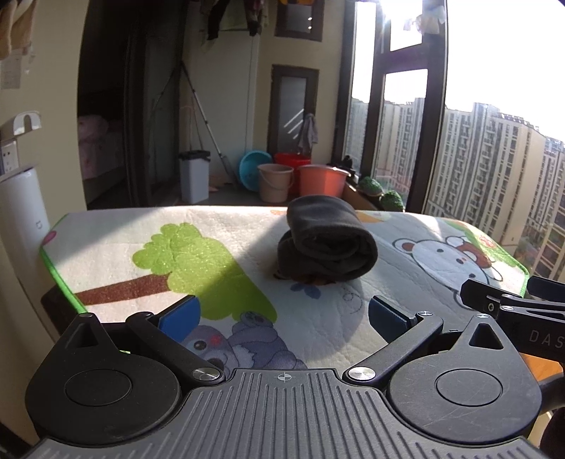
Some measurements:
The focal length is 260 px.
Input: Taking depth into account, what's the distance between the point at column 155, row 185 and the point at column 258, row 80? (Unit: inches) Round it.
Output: 50
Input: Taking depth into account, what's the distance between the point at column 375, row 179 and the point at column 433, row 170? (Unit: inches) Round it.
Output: 25
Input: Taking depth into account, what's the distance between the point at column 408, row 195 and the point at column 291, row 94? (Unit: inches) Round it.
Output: 57
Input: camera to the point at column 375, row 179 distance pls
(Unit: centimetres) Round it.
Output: 178
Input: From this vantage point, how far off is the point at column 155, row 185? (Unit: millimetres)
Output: 1917
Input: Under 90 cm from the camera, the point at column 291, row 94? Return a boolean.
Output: false
